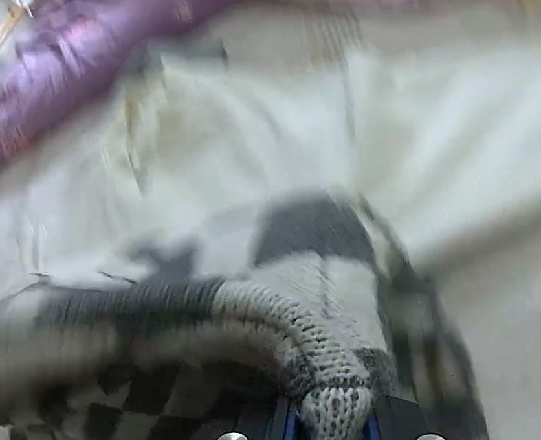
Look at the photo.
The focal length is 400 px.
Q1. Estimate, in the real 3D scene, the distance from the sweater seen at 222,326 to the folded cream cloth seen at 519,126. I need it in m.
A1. 0.298

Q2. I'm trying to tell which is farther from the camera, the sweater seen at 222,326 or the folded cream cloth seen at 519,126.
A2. folded cream cloth

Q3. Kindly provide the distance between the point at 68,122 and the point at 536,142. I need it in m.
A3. 0.774

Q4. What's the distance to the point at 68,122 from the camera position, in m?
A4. 0.712

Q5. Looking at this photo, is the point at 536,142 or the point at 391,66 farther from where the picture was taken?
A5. point at 391,66

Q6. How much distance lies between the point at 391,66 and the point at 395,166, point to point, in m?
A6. 0.127

